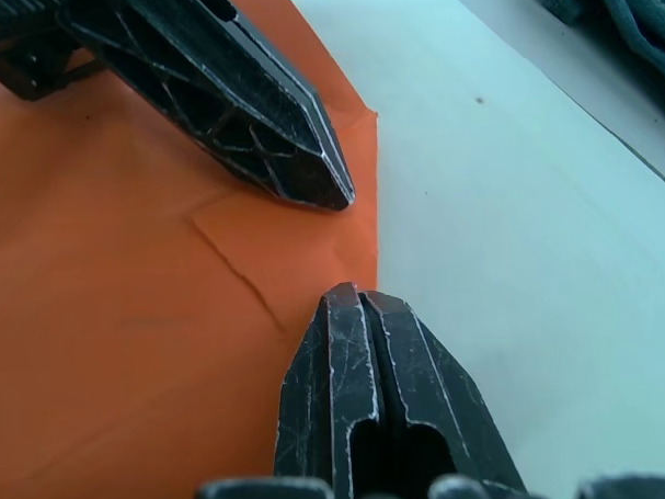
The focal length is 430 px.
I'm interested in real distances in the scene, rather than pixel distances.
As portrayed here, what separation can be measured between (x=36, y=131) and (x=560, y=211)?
166mm

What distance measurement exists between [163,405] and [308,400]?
0.132 ft

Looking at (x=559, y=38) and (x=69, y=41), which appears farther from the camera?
(x=559, y=38)

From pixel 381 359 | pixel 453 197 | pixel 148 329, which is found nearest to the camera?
pixel 381 359

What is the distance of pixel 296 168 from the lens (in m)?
0.105

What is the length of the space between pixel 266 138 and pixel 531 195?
0.101m

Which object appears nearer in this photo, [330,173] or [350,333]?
[350,333]

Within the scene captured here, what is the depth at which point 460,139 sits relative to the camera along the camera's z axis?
156 mm

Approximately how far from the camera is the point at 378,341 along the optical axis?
0.235 feet

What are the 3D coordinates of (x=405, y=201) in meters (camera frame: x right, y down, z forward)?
(0.022, -0.014, 0.128)

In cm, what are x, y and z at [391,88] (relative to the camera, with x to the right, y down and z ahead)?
(2.2, -6.0, 15.8)

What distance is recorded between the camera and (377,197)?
12.4cm

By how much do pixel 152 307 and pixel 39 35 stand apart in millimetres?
68

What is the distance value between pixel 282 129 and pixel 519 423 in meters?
0.087

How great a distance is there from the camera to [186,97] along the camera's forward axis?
0.096 m

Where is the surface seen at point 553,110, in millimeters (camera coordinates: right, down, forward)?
(100, -63, 191)

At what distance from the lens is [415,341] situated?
0.071 metres

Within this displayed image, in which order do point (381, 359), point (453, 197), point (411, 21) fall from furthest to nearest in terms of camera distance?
point (411, 21)
point (453, 197)
point (381, 359)

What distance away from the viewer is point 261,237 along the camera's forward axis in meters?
0.109

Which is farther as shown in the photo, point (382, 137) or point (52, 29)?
point (382, 137)

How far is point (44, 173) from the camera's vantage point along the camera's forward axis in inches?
4.19

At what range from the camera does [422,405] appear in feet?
0.198
